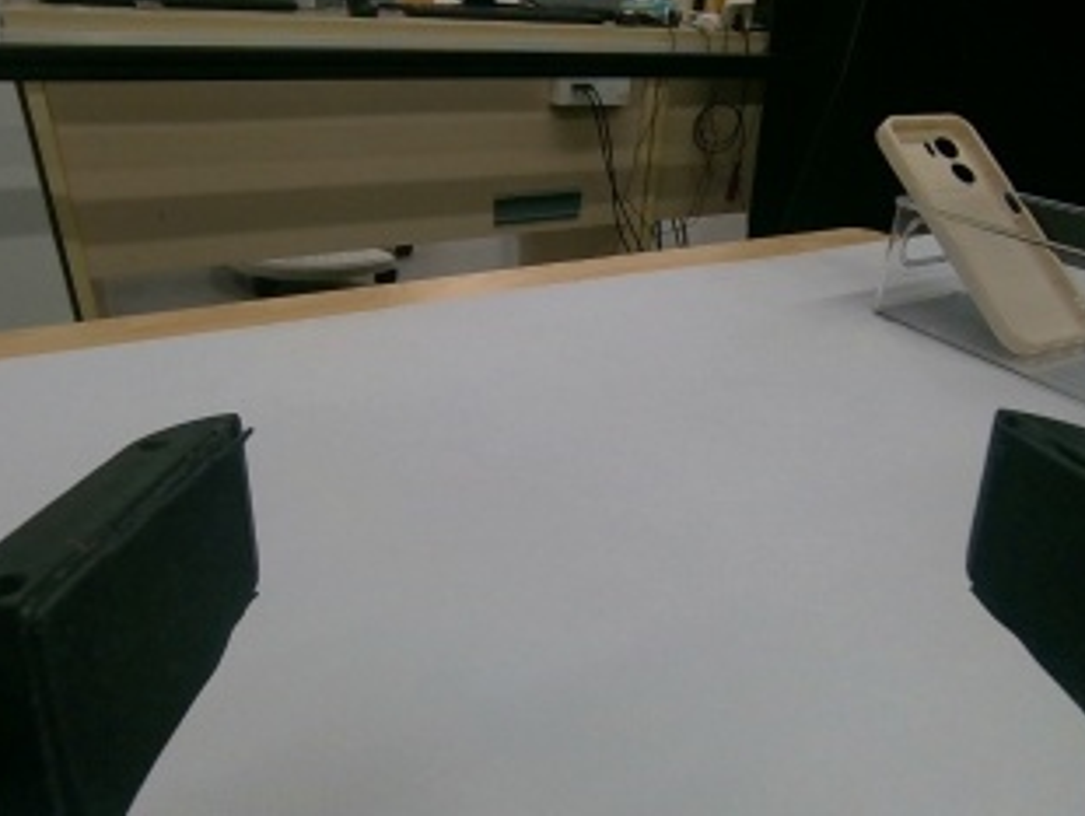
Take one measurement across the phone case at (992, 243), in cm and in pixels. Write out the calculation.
Actual size ≈ 17.2 cm
Edges: (910, 118), (1062, 349)
Size in the image = √((1062 − 910)² + (349 − 118)²) = 277 px
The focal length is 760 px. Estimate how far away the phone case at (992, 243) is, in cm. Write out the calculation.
Depth = focal length × actual size / size in the image = 760 × 17.2 / 277 = 47.2 cm
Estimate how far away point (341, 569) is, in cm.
25.3
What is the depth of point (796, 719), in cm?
20.5
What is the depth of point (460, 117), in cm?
148.6
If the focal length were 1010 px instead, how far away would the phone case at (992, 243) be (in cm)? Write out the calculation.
Depth = focal length × actual size / size in the image = 1010 × 17.2 / 277 = 62.7 cm
